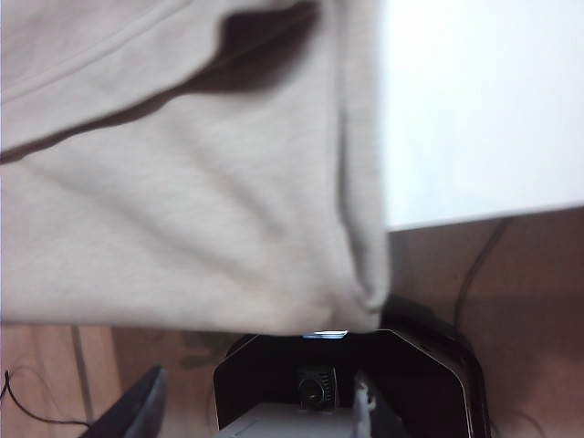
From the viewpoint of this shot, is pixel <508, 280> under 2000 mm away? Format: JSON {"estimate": true}
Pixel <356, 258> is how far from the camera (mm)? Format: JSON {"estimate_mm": 121}
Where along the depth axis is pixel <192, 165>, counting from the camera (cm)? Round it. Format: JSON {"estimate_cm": 14}
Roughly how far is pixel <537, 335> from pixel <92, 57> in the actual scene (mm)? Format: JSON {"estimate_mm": 888}
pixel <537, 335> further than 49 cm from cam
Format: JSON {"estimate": true}
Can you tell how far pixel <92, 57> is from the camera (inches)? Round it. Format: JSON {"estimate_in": 6}
